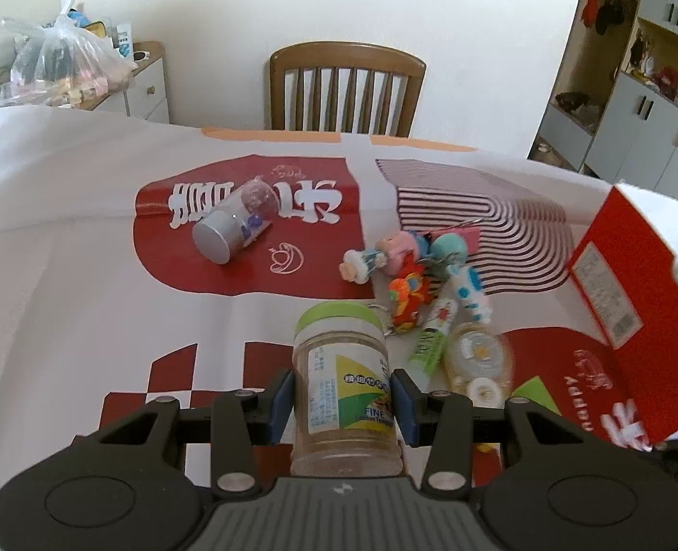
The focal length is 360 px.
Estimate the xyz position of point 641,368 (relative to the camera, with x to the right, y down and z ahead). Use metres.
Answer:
(0.248, 0.073, 0.208)

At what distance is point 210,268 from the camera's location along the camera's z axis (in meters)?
0.262

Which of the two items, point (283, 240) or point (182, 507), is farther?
point (283, 240)

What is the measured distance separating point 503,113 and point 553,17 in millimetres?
418

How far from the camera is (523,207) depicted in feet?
1.166

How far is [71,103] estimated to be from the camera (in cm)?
45.4

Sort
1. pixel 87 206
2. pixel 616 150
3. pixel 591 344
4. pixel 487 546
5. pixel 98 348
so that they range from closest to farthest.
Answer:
pixel 487 546 < pixel 98 348 < pixel 591 344 < pixel 87 206 < pixel 616 150

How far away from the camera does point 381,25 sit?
0.833m

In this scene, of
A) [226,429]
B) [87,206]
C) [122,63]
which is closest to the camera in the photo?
[226,429]

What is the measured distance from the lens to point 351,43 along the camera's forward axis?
0.847m

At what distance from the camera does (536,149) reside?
2.273 m

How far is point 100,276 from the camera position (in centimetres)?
24.8

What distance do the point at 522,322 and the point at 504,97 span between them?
1.081 metres

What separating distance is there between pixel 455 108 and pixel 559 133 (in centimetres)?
193.0

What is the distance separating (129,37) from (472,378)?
0.968 meters

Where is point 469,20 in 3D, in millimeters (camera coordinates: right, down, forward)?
(384, -767, 819)

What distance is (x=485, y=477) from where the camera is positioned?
0.172m

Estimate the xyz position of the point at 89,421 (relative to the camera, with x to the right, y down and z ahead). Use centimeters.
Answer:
(-15.6, 8.8, 16.9)

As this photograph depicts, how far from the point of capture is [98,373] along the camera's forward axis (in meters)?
0.193

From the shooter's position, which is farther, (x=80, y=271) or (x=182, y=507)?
(x=80, y=271)

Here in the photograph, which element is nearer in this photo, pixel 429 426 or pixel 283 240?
pixel 429 426

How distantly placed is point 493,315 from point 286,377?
19.0 cm

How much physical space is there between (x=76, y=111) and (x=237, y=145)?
0.911 ft
